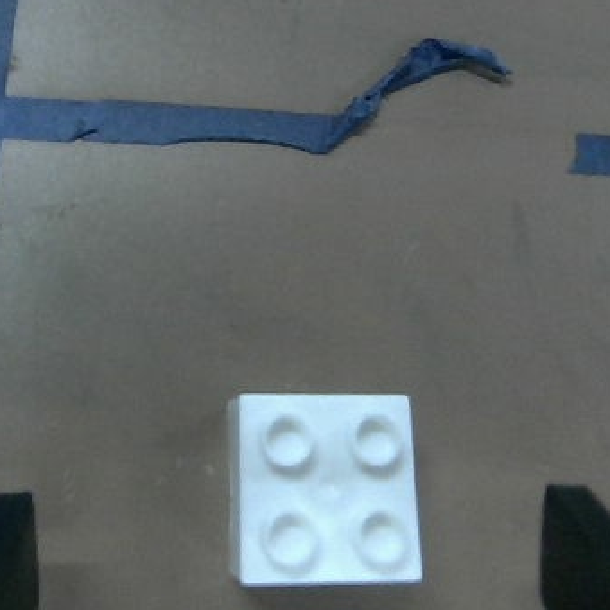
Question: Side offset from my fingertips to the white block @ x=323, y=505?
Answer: 0.6cm right.

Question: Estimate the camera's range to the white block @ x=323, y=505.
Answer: 14.7cm.

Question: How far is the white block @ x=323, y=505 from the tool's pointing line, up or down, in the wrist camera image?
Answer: 0.8cm up.

